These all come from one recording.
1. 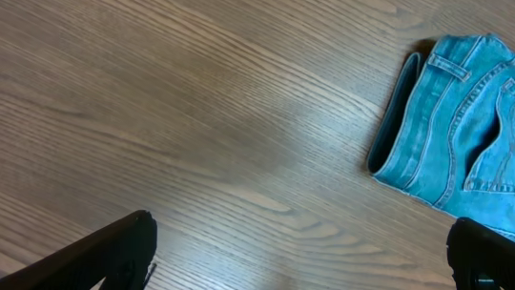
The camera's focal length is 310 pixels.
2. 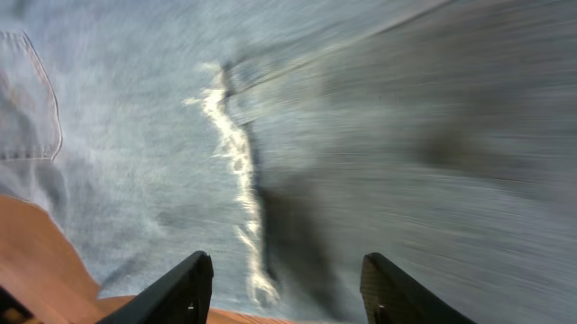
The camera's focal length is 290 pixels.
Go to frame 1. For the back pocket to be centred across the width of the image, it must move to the left.
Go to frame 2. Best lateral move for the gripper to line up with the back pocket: left.
